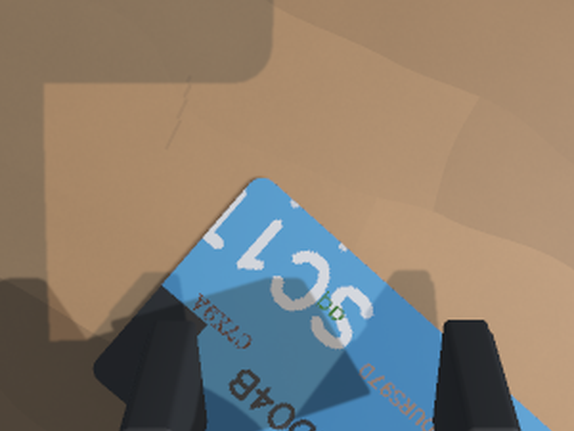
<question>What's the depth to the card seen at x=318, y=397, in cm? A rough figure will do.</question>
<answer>16 cm.</answer>
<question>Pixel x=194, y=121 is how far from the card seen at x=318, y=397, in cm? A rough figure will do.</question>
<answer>6 cm.</answer>
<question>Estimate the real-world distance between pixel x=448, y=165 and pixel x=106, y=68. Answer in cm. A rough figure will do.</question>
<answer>7 cm.</answer>
